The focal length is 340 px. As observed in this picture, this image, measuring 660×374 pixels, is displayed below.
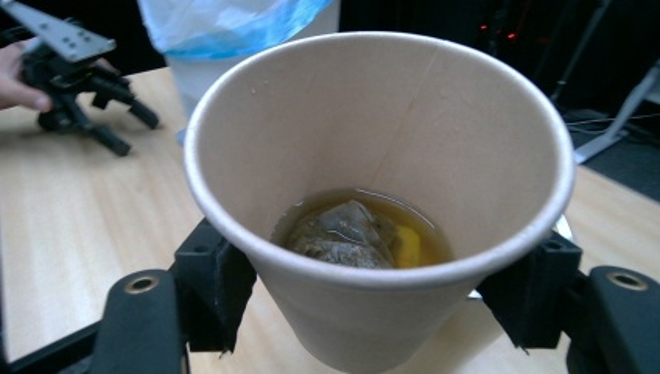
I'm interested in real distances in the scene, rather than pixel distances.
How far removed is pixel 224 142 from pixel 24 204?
1.320ft

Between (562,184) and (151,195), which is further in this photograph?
(151,195)

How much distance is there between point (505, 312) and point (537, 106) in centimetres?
4.7

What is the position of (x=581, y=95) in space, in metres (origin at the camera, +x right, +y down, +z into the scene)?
(1.397, -0.503, 1.861)

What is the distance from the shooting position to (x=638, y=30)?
61.80 inches

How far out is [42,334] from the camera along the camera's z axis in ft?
0.833

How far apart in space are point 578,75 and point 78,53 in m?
2.205

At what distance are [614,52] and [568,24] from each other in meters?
0.501

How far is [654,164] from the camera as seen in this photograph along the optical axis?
159.1 centimetres

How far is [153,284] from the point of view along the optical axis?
0.215 feet

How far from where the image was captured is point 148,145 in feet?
1.432

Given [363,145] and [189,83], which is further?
[189,83]

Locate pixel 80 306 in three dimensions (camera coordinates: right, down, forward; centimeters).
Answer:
(-20.2, 9.7, 27.2)

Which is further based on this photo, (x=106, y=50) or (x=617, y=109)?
(x=617, y=109)

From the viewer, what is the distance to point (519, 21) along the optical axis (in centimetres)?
191.5

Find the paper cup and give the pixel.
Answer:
(379, 179)

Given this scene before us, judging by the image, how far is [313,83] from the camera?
0.098m

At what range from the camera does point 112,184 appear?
14.95 inches
